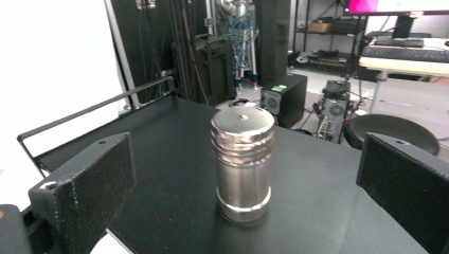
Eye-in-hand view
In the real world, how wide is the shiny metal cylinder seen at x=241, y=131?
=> I'd say 33 millimetres.
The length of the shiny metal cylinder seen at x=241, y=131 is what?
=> Somewhere around 85 millimetres.
